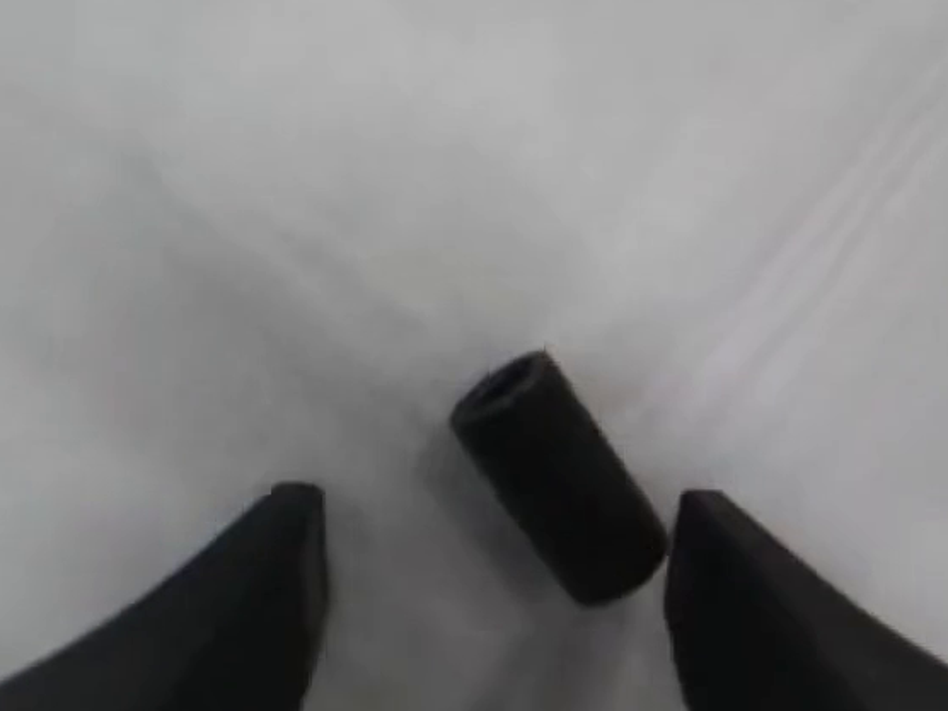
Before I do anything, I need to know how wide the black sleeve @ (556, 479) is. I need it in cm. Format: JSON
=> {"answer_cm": 1.6}
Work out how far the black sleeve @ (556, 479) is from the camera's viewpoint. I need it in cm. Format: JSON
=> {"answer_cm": 10.9}
